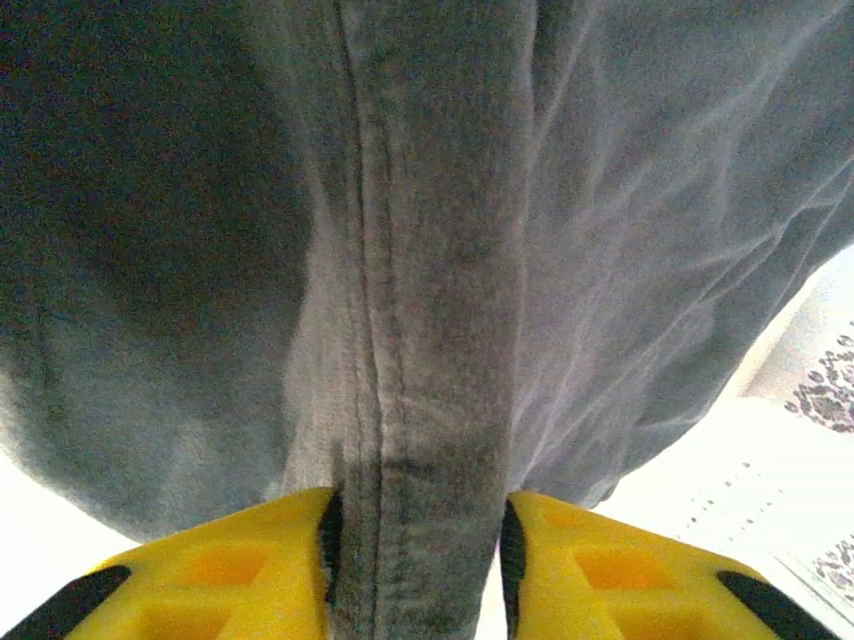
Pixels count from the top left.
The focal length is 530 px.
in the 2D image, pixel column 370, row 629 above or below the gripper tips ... below
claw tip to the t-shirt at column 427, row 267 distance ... 4.7 centimeters
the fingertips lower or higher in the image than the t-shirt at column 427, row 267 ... lower
